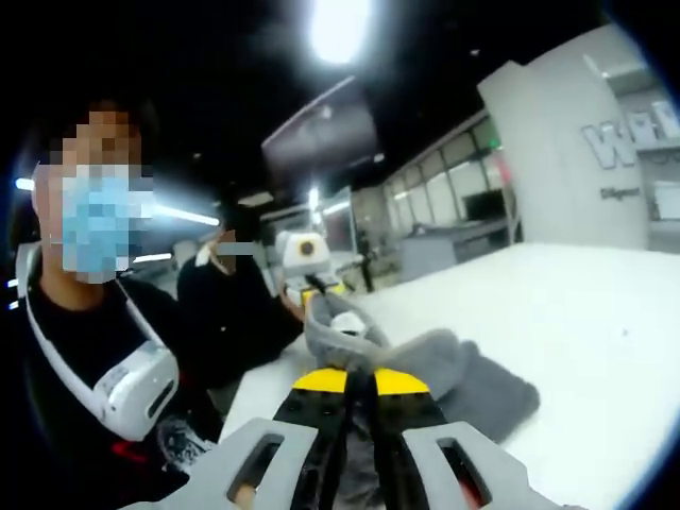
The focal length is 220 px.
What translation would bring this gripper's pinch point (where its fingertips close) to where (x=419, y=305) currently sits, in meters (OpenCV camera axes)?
(0.162, 0.050, 0.443)

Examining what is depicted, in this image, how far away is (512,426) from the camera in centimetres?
14.3

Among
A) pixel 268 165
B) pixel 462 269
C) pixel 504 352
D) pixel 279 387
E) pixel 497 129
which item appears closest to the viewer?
pixel 504 352

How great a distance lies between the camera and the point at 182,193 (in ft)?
9.392

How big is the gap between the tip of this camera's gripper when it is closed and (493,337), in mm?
310

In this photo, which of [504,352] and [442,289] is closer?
[504,352]

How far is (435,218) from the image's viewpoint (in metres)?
4.830

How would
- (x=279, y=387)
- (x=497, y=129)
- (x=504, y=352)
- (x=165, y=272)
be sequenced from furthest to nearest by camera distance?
(x=165, y=272) → (x=497, y=129) → (x=279, y=387) → (x=504, y=352)

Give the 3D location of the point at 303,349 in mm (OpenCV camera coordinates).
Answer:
(-112, 188, 475)

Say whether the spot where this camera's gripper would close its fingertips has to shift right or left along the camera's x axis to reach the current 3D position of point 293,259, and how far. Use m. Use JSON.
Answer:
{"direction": "left", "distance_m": 0.105}

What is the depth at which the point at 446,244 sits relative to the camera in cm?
215.2

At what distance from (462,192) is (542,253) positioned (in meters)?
3.648

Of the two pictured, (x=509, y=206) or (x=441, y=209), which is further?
(x=441, y=209)

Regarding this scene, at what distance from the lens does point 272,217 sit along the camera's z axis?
15.890 feet

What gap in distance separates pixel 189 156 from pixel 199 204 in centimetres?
149.0

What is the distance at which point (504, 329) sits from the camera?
32.8 cm

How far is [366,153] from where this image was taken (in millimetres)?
648

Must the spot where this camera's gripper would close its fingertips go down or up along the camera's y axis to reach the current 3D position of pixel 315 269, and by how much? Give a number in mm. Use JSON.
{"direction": "up", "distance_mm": 49}

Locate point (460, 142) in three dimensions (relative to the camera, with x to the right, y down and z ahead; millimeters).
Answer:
(1988, -2271, 3404)

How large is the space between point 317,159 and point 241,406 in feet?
2.625

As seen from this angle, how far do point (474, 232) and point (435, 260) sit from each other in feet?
1.795

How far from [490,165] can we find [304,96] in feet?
9.797

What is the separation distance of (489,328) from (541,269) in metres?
0.389

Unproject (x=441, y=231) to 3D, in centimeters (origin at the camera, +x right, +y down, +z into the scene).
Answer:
(100.0, -38.8, 241.2)

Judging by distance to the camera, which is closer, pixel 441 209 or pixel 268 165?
pixel 268 165

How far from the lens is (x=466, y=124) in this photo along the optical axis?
9.819 ft

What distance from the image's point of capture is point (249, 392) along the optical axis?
1.078ft
